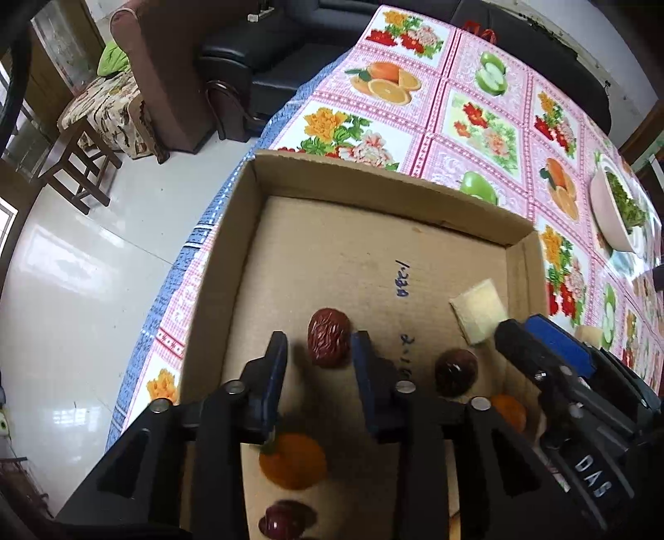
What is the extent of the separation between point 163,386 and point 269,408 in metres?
0.108

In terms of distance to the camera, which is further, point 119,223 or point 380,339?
point 119,223

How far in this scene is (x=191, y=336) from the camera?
10.9 centimetres

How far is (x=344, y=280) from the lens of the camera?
15.3cm

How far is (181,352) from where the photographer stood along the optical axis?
0.455 ft

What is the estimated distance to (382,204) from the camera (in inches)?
6.25

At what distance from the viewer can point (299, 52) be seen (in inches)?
32.53

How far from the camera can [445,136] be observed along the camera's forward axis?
7.65 inches

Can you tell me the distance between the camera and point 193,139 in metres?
1.065

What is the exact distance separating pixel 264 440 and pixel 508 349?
11.5 centimetres

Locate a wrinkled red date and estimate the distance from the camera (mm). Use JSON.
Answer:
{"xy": [328, 336], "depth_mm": 125}

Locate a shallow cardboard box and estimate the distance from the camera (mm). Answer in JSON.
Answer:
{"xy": [373, 176], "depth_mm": 136}

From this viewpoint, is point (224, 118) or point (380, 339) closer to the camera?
point (380, 339)

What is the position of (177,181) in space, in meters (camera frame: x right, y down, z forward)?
(-0.725, -0.464, 1.105)

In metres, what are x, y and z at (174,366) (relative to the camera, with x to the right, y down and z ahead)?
(-0.091, 0.059, 0.136)

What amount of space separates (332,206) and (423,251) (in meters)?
0.068

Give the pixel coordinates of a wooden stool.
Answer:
[65, 153]

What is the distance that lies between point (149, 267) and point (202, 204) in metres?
0.384

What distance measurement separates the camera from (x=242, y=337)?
0.142m
